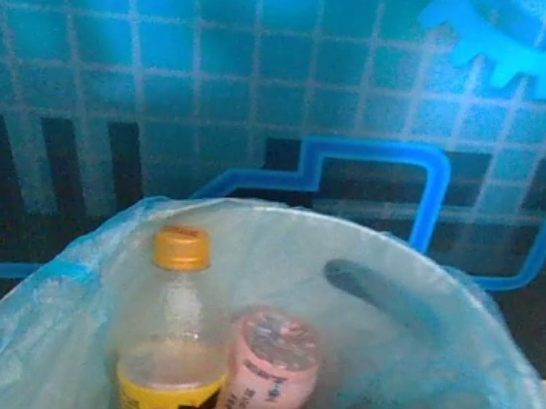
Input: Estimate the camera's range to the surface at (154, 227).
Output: 33.4 centimetres
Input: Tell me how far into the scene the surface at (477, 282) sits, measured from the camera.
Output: 53.4 centimetres
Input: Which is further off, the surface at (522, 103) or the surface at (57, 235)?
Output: The surface at (57, 235)
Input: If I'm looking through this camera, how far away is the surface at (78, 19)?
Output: 37.9 centimetres
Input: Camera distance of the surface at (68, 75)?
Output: 40.3 centimetres
